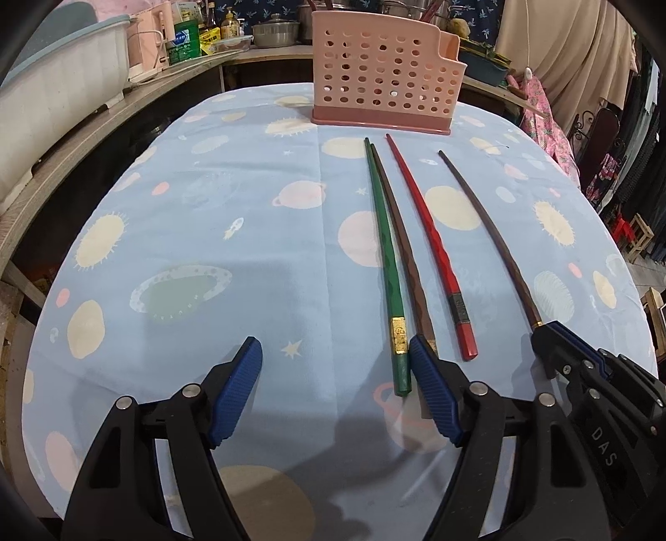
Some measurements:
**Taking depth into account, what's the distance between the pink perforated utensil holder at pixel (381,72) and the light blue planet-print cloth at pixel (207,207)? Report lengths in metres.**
0.231m

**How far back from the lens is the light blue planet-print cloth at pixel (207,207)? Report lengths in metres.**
0.180m

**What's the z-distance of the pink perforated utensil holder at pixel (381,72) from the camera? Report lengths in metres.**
0.219m

